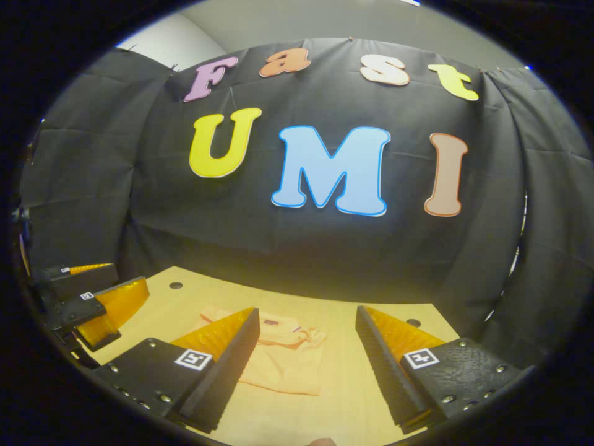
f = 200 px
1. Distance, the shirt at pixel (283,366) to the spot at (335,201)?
The distance is about 51.3 cm.
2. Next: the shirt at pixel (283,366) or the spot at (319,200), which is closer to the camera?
Looks like the shirt at pixel (283,366).
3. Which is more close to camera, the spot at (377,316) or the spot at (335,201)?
Going with the spot at (377,316).
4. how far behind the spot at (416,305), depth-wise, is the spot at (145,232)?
That's about 18.4 cm.
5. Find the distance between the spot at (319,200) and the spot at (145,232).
They're about 82.7 cm apart.
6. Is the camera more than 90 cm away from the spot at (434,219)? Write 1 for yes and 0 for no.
0
